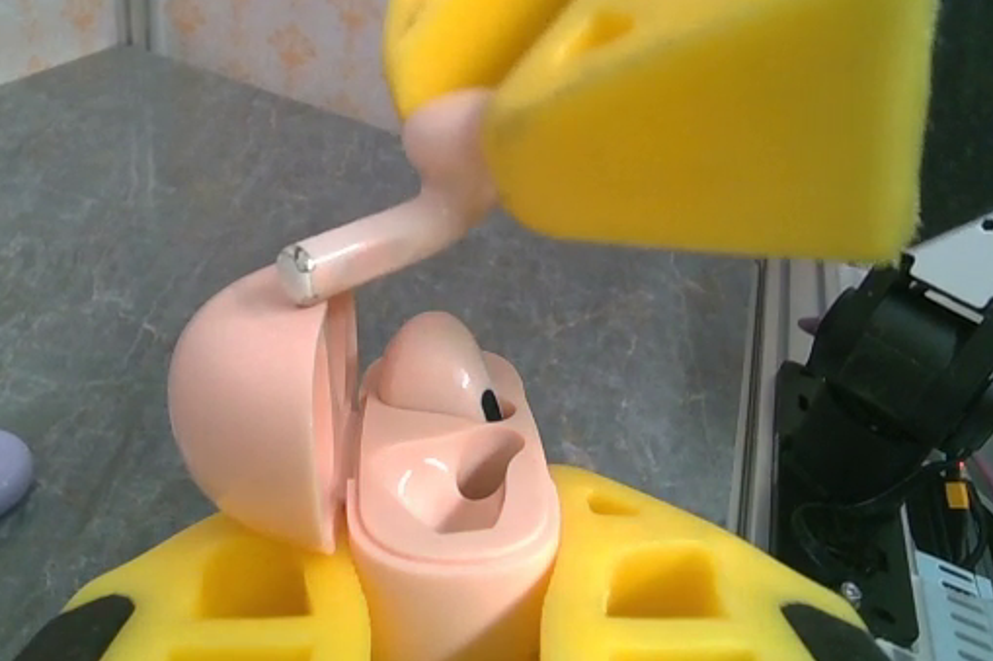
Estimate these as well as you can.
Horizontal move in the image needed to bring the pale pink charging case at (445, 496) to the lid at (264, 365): left.
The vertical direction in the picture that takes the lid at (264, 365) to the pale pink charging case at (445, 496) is down.
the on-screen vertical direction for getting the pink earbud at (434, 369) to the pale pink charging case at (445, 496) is down
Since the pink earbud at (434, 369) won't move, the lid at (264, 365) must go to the right in the image to meet it.
